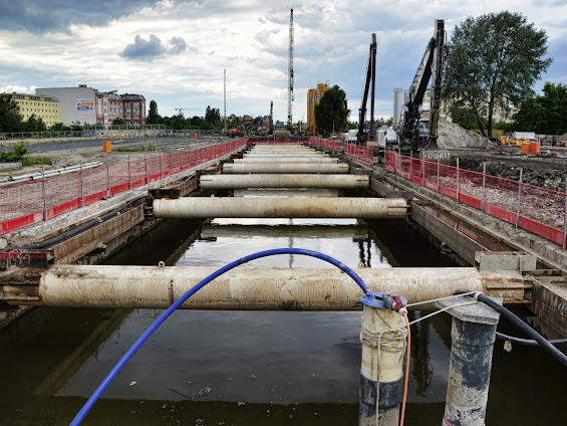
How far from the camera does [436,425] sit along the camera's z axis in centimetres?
511

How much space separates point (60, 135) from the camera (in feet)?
215

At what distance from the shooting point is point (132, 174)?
15999 mm

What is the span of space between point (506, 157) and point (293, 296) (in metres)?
30.1

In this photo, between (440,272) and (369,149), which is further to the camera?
(369,149)

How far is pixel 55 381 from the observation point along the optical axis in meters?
6.08

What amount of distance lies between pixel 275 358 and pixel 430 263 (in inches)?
256

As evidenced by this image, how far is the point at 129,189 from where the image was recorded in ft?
45.9

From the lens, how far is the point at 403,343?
343 centimetres

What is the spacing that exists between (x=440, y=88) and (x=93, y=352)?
2026 centimetres

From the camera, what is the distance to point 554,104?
219ft

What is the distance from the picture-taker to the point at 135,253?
1255cm

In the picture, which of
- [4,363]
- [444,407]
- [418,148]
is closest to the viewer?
[444,407]

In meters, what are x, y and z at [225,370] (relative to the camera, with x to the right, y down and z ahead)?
(-0.79, 2.15, 6.27)

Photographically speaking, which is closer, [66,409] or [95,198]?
[66,409]

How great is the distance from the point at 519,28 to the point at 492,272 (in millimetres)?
53927

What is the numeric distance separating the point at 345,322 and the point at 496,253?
2.89 meters

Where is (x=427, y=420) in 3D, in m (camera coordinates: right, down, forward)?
(1.65, 2.39, 5.21)

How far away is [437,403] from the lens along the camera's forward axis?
18.2 ft

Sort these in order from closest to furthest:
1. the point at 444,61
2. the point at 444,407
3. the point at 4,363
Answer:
the point at 444,407 → the point at 4,363 → the point at 444,61

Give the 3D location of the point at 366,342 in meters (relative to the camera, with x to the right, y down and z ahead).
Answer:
(0.64, 0.99, 3.47)

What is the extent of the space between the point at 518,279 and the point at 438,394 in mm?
1807
